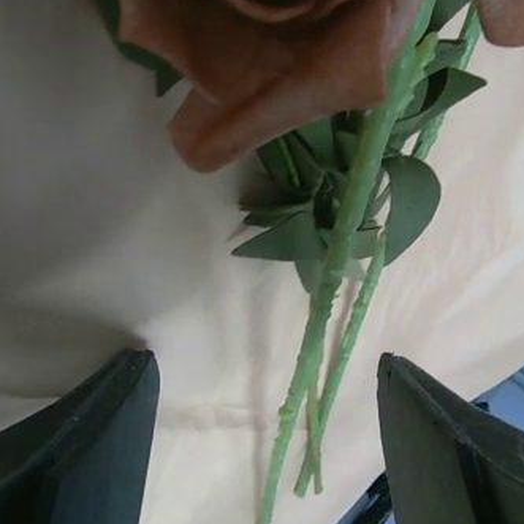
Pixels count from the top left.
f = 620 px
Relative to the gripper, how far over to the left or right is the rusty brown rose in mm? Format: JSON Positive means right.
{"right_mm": 4}

